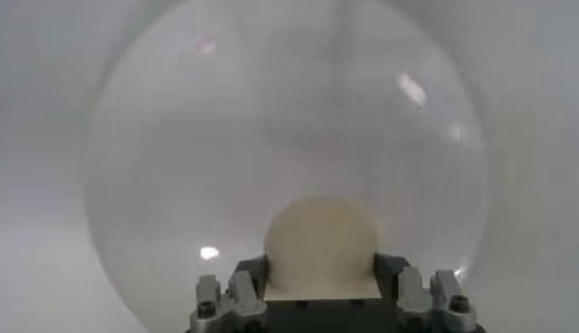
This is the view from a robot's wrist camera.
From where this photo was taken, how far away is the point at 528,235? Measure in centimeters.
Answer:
The camera is 32.9 cm from the point at 528,235.
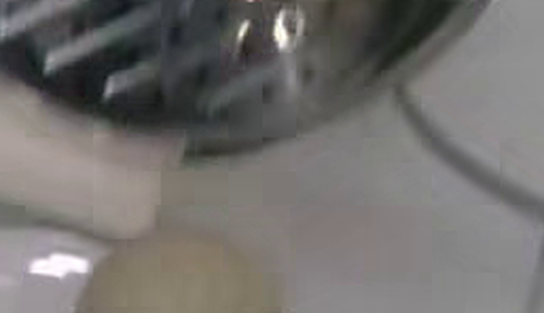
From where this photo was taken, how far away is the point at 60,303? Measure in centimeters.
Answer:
The camera is 44.7 cm from the point at 60,303.
